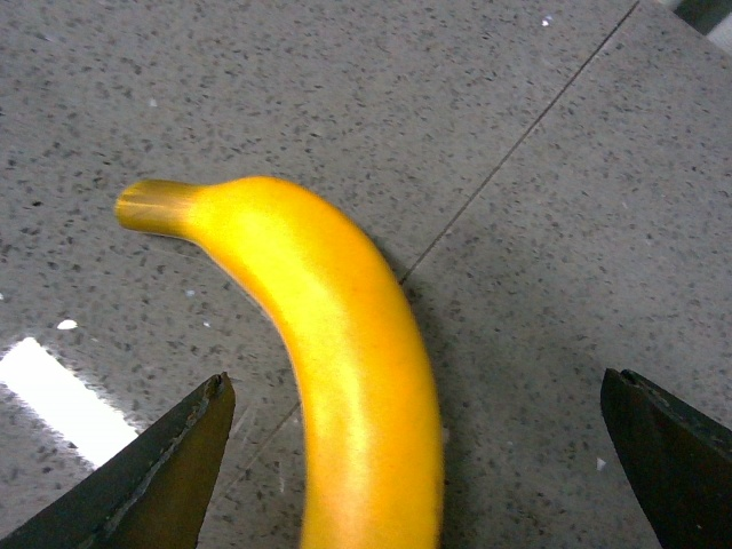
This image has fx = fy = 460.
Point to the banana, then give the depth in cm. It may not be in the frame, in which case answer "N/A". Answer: (x=357, y=332), 11.7cm
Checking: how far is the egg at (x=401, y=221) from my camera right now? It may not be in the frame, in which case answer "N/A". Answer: N/A
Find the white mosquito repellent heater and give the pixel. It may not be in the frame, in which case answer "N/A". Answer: N/A
